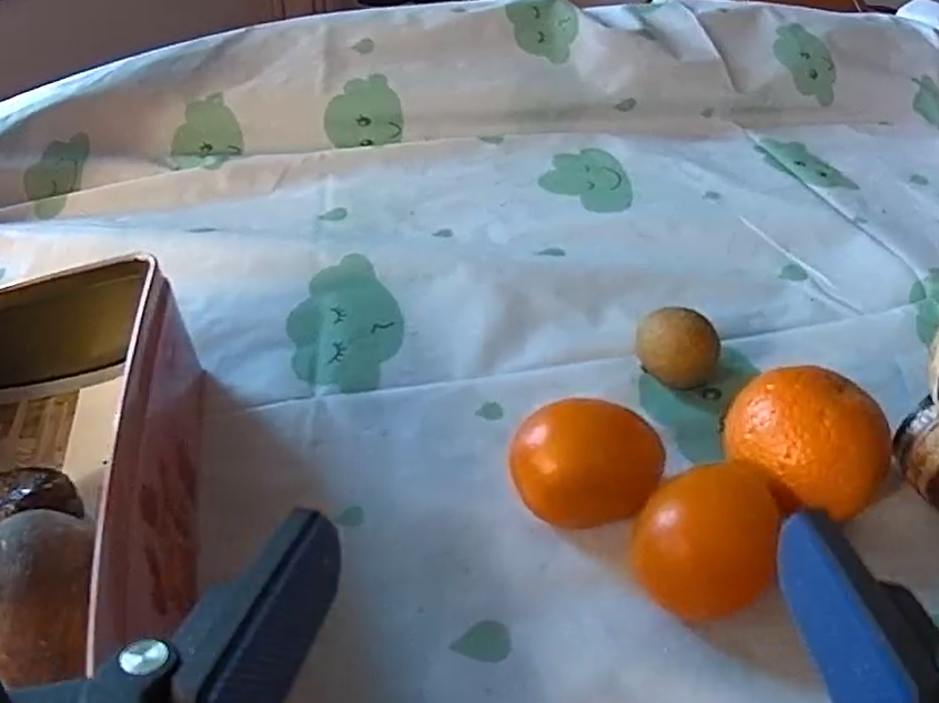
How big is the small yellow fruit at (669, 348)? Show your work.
True size ≈ 2.6 cm
Opposite edges: (635, 348), (719, 348)
Size in the image = 719 - 635 = 84 px
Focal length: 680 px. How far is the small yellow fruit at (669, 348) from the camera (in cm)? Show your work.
Distance = focal length × true size / size in the image = 680 × 2.6 / 84 = 21.0 cm
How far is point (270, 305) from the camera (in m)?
0.242
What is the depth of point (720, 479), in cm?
14.8
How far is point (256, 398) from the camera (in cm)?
20.5
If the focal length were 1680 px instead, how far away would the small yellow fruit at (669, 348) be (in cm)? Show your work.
Distance = focal length × true size / size in the image = 1680 × 2.6 / 84 = 52.0 cm
